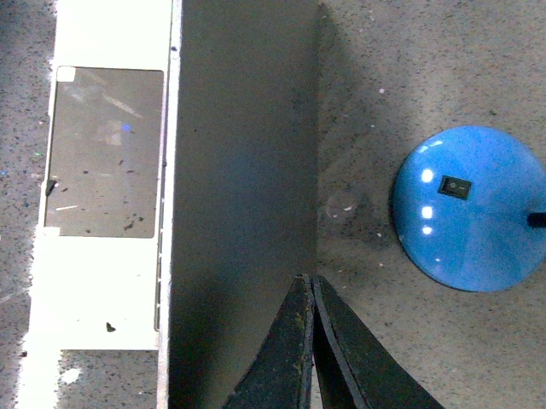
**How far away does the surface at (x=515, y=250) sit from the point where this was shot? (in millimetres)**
Roughly 270mm from the viewpoint.

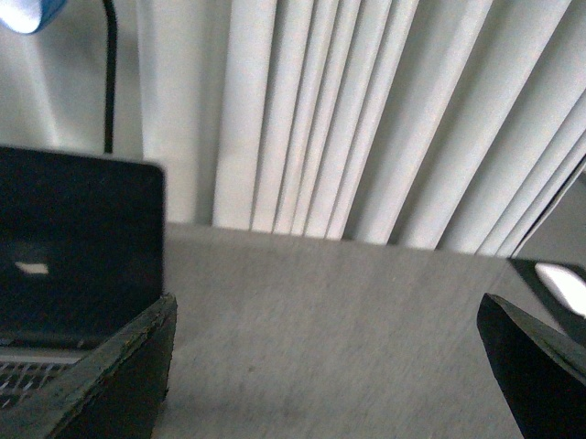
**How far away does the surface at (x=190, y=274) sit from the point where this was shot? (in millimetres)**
Roughly 487mm from the viewpoint.

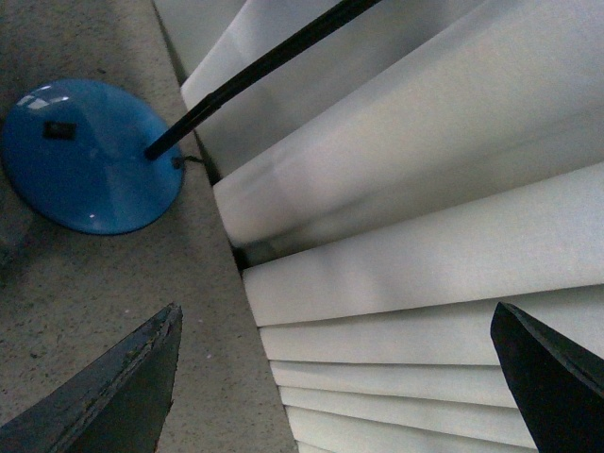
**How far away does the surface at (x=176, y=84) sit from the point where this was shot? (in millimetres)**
Roughly 408mm from the viewpoint.

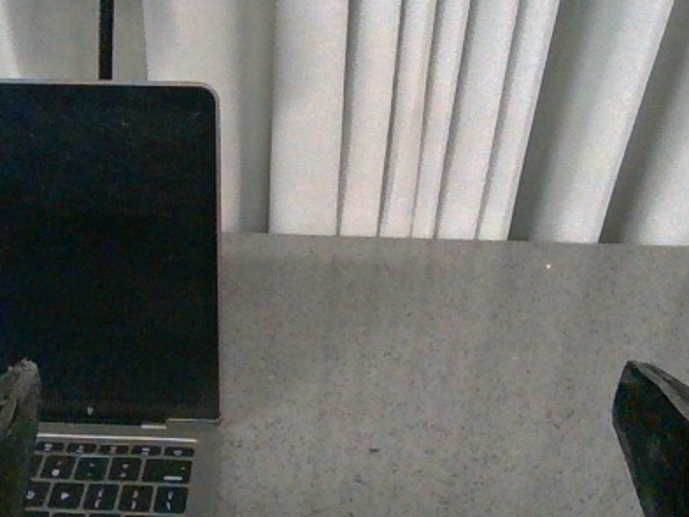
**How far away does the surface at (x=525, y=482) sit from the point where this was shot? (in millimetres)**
Roughly 423mm from the viewpoint.

